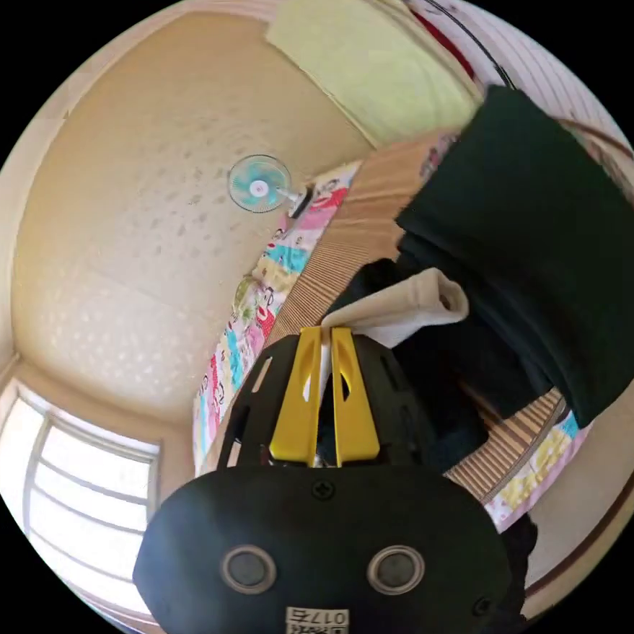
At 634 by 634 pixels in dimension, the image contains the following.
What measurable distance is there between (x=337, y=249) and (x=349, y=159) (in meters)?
1.328

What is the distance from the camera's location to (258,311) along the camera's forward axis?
1.179 m

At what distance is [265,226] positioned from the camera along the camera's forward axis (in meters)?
1.489

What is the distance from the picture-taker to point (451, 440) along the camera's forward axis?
0.205 meters

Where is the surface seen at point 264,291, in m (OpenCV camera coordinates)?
(-0.319, -0.160, 1.209)

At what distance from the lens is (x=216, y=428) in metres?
1.059

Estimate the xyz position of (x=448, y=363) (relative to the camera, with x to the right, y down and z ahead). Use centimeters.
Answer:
(19.1, 6.5, 25.1)

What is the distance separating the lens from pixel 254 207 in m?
1.214

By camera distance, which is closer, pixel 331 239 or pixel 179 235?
pixel 331 239

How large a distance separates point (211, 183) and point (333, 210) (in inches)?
41.18

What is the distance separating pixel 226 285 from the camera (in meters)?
1.561

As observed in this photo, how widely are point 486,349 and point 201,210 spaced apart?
1731 mm

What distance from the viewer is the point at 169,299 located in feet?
4.658

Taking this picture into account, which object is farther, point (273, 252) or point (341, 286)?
point (273, 252)

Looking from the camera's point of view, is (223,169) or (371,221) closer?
(371,221)

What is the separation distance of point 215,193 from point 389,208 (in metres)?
1.327

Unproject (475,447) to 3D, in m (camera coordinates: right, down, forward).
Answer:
(0.206, 0.165, 0.178)

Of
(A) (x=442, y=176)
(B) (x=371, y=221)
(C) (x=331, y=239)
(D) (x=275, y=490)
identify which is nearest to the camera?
(D) (x=275, y=490)

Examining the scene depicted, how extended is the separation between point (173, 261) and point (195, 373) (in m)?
1.060

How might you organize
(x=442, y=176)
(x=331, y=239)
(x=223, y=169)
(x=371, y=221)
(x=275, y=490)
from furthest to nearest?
(x=223, y=169) > (x=331, y=239) > (x=371, y=221) > (x=442, y=176) > (x=275, y=490)

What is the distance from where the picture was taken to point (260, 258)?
5.133ft

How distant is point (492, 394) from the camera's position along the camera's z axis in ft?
0.608

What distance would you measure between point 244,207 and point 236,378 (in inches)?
42.92
